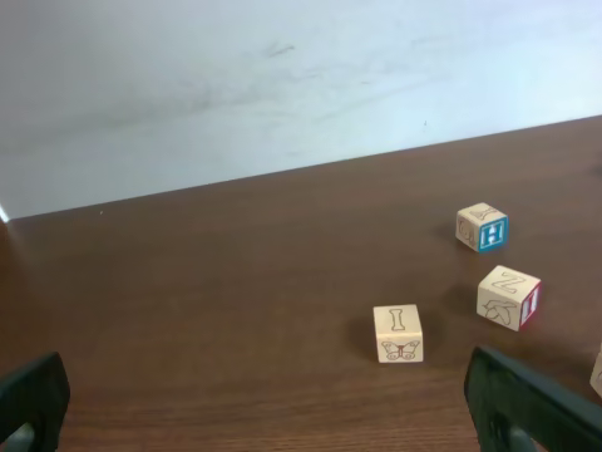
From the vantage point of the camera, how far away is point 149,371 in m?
0.322

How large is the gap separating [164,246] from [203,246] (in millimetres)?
55

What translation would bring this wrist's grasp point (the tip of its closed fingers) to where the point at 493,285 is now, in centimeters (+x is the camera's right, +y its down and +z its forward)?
(14.6, 0.9, 20.7)

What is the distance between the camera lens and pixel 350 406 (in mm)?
271

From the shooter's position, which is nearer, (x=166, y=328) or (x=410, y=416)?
(x=410, y=416)

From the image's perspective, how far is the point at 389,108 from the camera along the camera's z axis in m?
0.581

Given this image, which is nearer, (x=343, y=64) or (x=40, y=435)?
(x=40, y=435)

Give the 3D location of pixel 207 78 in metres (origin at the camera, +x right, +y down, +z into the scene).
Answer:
(-0.130, -0.204, 0.553)

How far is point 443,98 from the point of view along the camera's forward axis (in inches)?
22.65

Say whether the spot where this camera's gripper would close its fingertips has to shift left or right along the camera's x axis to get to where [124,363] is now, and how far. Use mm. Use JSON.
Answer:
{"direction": "left", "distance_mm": 141}

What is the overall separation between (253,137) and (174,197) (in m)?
0.152

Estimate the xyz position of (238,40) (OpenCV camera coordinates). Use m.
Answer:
(-0.082, -0.244, 0.530)

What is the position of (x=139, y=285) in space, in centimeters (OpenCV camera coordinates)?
(-17.4, 6.4, 42.7)

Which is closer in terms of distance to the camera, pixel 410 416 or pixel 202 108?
pixel 410 416

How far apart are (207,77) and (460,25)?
33.4 centimetres

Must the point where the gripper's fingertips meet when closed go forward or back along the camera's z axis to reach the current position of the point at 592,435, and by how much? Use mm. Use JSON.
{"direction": "back", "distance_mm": 31}

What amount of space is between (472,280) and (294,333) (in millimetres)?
156

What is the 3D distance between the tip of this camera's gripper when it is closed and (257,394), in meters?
0.213

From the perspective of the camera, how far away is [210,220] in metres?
0.527

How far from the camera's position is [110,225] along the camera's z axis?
570 millimetres

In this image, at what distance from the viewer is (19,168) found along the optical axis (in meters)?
0.618

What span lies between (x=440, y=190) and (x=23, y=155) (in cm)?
61.7

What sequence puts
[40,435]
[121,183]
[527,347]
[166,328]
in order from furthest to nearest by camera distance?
[121,183], [166,328], [527,347], [40,435]

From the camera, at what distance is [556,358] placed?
10.98 inches

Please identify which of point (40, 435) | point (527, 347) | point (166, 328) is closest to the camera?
point (40, 435)

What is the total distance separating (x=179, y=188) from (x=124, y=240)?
148 millimetres

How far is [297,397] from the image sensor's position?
0.282m
